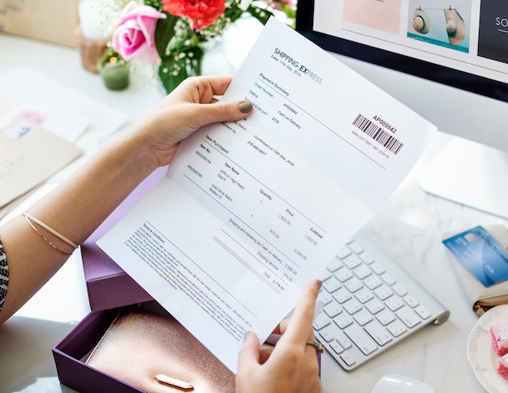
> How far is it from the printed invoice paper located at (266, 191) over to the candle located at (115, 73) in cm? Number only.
49.4
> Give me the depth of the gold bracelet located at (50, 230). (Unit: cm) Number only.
98.1
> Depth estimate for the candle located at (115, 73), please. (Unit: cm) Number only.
132.3
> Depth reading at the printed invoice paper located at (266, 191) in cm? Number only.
90.6
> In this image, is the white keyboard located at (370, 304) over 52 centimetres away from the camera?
Yes.
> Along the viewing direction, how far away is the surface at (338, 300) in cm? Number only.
100.9
